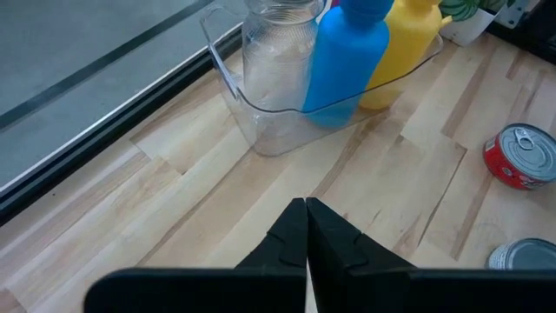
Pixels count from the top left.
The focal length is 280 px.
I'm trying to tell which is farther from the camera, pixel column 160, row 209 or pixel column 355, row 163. Pixel column 355, row 163.
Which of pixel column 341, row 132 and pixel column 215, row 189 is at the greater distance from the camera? Pixel column 341, row 132 sits farther back.
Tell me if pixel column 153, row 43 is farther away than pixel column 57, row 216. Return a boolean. true
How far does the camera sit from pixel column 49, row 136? I'd say 124.3cm.
